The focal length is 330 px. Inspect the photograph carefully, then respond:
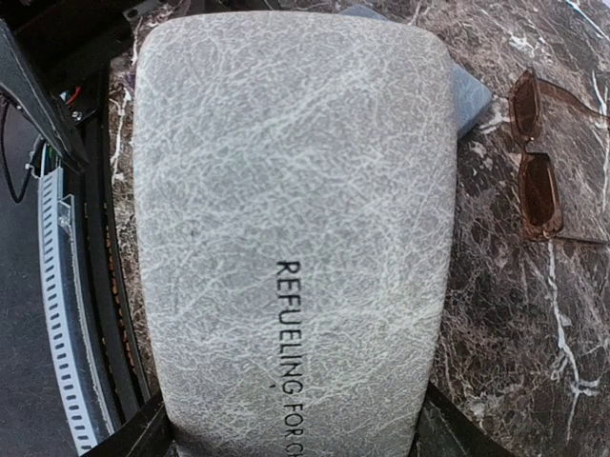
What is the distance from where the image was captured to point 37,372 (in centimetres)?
26.3

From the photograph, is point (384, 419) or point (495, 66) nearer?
point (384, 419)

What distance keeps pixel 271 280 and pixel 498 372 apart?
0.22 metres

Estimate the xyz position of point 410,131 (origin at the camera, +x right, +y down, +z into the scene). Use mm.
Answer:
(22, -19, 58)

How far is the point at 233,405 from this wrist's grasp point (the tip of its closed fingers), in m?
0.03

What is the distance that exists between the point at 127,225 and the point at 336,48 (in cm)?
28.7

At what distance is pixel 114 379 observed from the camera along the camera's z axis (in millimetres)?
246

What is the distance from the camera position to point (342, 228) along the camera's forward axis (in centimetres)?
6.0

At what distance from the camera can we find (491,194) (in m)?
0.22

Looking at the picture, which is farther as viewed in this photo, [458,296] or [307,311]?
[458,296]

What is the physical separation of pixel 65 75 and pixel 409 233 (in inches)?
6.79

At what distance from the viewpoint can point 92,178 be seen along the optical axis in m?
0.31

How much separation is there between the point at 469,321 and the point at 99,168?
38.1 cm

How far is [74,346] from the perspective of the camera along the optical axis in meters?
0.26

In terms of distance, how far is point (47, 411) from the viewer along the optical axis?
0.816 feet

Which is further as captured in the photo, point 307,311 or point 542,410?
point 542,410

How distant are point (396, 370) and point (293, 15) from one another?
7.8cm

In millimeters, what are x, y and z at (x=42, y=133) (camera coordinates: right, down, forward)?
(-85, -32, 83)

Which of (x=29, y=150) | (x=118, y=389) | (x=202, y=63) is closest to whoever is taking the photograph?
(x=202, y=63)

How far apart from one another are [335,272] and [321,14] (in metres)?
0.05

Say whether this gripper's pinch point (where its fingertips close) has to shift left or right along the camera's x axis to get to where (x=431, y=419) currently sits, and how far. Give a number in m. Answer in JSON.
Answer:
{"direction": "right", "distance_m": 0.036}

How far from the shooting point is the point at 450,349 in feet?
0.66

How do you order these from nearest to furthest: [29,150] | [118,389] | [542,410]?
[542,410], [118,389], [29,150]

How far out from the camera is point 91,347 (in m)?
0.26

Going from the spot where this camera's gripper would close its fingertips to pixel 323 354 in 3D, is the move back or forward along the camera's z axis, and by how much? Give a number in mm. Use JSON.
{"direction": "back", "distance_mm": 29}

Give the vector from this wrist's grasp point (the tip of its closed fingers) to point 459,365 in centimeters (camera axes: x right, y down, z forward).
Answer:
(11.5, 4.4, 10.4)

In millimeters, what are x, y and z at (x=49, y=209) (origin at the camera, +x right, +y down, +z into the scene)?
(-295, -23, 314)
